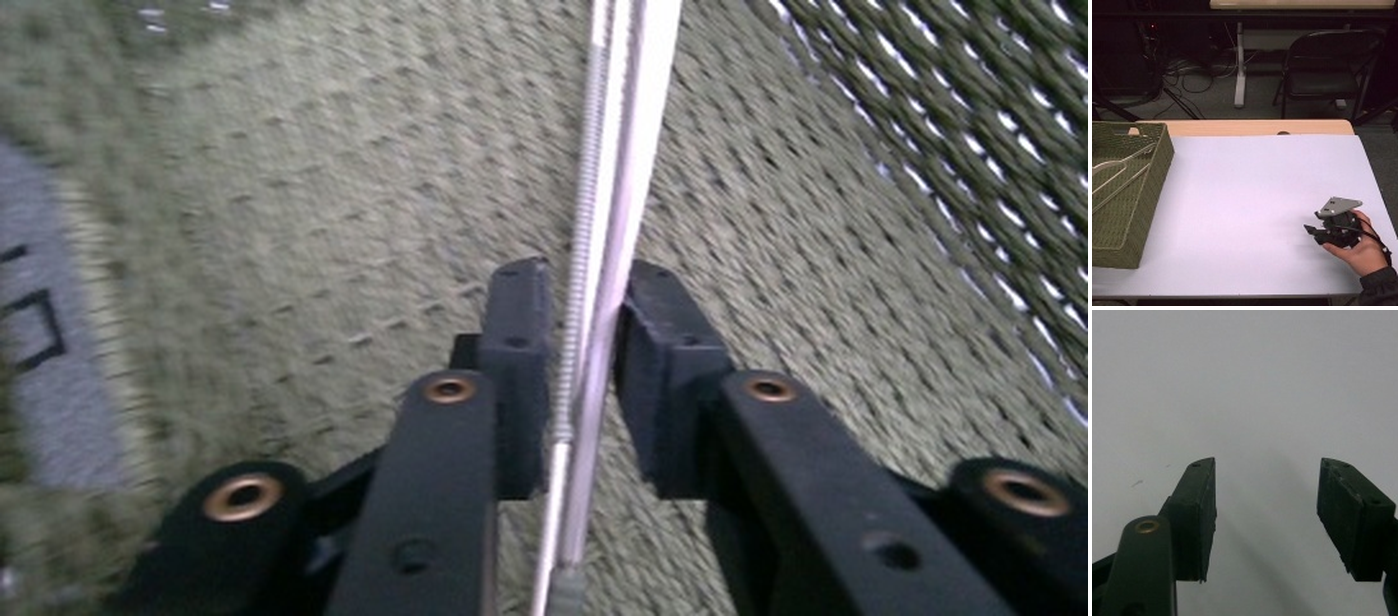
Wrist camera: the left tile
Seen from the camera, of the point at [209, 232] and the point at [485, 39] the further one is the point at [485, 39].
Of the point at [42, 278] and the point at [886, 223], the more remote from the camera is the point at [886, 223].
Judging by eye, the point at [786, 278] is 20.3 centimetres from the camera.
Between the point at [786, 278] and the point at [250, 273], the distance is 19.3 centimetres.
